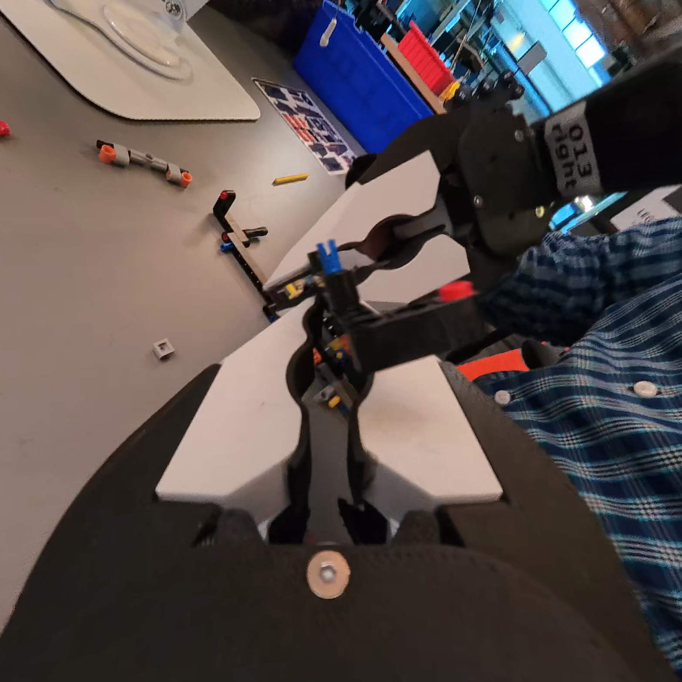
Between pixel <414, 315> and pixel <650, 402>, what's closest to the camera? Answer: Pixel <414, 315>
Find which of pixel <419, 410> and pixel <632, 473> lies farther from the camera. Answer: Pixel <632, 473>
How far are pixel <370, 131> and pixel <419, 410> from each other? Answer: Around 658 mm
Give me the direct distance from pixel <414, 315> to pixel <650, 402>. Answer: Around 221 mm
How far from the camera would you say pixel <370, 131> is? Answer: Around 611 mm
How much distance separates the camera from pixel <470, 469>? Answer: Around 69 mm
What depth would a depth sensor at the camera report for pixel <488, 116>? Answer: Around 172 mm
